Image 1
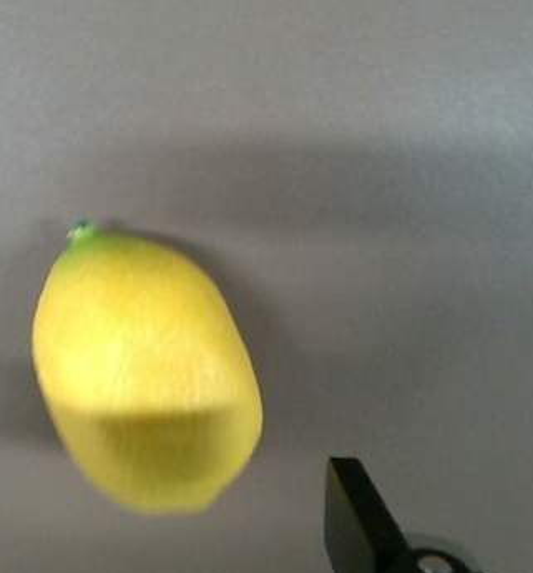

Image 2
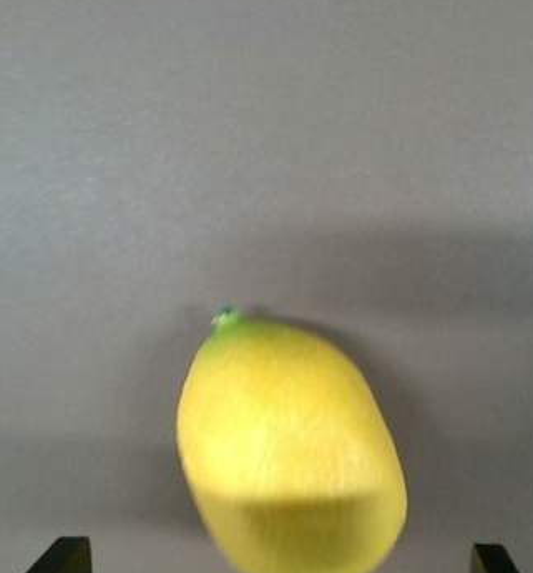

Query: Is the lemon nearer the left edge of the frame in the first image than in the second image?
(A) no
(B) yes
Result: (B) yes
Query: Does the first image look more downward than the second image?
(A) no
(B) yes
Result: (B) yes
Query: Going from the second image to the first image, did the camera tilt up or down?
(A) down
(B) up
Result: (A) down
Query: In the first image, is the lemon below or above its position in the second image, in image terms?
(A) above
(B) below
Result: (A) above
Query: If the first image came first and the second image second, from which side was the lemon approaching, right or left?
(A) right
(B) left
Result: (B) left
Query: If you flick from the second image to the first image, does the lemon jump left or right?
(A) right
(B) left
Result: (B) left
